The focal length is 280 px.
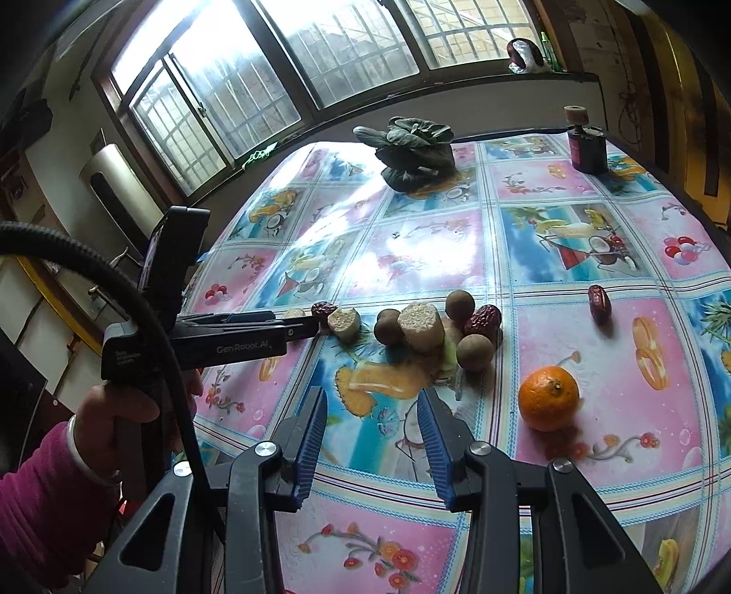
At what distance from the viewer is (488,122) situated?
89.8 cm

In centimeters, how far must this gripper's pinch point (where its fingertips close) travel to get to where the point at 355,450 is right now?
5.6

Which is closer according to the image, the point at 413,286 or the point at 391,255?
the point at 413,286

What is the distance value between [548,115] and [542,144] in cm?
85.8

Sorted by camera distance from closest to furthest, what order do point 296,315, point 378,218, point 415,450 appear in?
point 415,450 → point 296,315 → point 378,218

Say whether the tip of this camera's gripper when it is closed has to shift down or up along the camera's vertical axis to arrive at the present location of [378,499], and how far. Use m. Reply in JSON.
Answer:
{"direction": "down", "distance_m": 0.062}

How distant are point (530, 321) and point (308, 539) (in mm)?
203

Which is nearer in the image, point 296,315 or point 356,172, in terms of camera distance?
point 296,315

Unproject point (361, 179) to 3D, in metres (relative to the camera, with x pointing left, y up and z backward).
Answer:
(0.012, 0.264, -0.466)

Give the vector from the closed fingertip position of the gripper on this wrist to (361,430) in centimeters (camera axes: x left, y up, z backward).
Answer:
(0.6, -3.2, -4.4)

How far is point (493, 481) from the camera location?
0.062m

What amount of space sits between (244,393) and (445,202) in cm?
31.5

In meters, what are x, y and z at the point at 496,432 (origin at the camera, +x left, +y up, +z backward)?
(-0.071, -0.059, -0.136)

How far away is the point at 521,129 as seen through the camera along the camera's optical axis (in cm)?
41.9

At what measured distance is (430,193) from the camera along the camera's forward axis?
0.354 m

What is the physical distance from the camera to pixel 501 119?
867mm

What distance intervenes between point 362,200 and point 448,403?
37.3 centimetres

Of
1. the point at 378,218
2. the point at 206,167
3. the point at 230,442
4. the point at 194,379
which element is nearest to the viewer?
the point at 194,379

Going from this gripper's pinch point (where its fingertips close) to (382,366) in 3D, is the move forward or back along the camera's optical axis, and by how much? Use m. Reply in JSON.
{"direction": "forward", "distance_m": 0.071}

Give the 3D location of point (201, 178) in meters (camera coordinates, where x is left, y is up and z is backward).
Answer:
(1.289, 1.127, -1.685)

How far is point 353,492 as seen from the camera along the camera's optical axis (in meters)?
0.146

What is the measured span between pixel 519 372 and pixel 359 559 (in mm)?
144

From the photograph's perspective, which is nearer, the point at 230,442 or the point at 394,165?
the point at 230,442

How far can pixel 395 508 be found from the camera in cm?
13.0

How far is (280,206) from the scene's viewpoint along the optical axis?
0.461 metres

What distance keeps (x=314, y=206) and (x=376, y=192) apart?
4.31 inches

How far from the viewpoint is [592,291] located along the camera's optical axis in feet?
0.480
